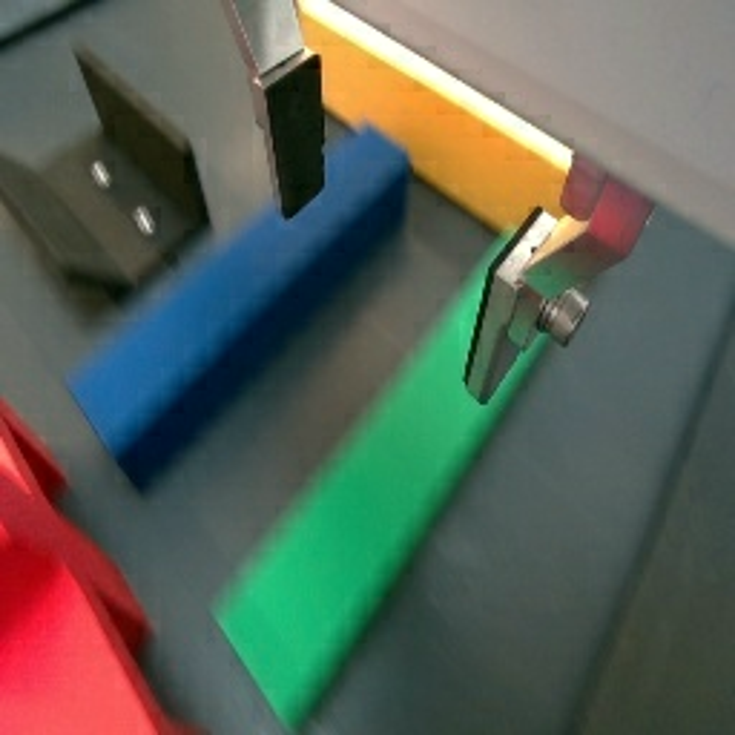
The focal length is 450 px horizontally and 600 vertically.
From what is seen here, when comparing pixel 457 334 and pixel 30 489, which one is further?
pixel 457 334

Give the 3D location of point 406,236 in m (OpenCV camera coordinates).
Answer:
(0.030, -0.063, 0.287)

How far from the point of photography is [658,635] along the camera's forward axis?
0.555 feet

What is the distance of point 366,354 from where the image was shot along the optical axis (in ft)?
0.81

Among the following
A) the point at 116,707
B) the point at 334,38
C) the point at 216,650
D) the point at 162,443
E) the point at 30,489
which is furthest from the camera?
the point at 334,38

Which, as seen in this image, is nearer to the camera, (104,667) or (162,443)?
(104,667)

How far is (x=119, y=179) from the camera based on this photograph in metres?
0.30

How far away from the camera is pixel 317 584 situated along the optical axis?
162 millimetres

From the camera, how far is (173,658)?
0.600 ft

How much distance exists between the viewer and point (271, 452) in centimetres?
22.2

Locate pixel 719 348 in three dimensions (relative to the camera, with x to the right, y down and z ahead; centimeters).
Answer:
(20.5, -0.8, 25.2)

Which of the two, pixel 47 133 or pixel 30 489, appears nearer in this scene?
pixel 30 489

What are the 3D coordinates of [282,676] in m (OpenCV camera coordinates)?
(-0.026, 0.077, 0.149)

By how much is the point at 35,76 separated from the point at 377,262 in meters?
0.32

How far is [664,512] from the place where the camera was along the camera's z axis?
199 millimetres

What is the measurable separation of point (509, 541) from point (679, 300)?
16.5cm

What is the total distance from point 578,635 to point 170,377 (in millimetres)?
195

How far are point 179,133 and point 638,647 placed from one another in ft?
0.95

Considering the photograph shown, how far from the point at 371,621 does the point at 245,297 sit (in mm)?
126

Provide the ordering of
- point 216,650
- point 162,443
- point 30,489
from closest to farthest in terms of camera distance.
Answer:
point 30,489 → point 216,650 → point 162,443

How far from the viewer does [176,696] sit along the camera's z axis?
0.581 feet

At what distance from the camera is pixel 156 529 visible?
205mm

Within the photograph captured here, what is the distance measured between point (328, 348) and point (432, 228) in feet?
0.32
